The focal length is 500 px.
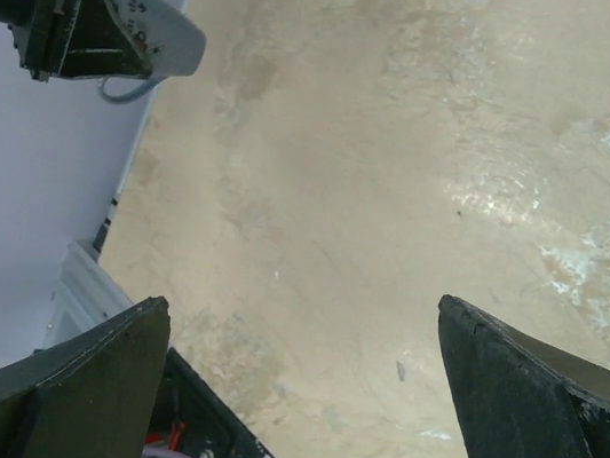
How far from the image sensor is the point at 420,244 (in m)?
0.375

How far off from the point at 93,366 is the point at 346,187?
33.8 centimetres

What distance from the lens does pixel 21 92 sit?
570 mm

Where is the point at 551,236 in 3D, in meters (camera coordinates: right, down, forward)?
(0.159, 0.005, 0.319)

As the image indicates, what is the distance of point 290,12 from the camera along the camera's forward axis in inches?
19.14

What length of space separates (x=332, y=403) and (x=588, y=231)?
233mm

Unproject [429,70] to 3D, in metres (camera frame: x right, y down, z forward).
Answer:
(0.096, -0.122, 0.386)

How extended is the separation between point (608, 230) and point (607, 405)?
0.888ft

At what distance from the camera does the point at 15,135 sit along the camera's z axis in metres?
0.585

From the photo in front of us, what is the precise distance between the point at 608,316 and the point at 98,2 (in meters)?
0.380

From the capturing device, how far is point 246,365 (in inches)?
18.55

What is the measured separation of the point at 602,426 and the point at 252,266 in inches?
16.68

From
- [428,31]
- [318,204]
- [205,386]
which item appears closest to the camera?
[428,31]

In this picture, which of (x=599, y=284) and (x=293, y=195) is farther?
(x=293, y=195)

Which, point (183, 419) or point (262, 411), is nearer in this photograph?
point (262, 411)

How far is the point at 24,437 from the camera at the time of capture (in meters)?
0.076

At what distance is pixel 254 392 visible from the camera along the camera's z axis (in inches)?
18.14

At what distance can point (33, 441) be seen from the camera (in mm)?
77

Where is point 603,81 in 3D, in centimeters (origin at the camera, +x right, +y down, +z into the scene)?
(18.6, -9.1, 31.0)

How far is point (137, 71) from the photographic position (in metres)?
0.397

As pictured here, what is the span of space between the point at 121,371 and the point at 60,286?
665 millimetres

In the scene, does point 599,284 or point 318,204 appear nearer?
point 599,284

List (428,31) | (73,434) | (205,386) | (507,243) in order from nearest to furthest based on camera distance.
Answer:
(73,434), (507,243), (428,31), (205,386)
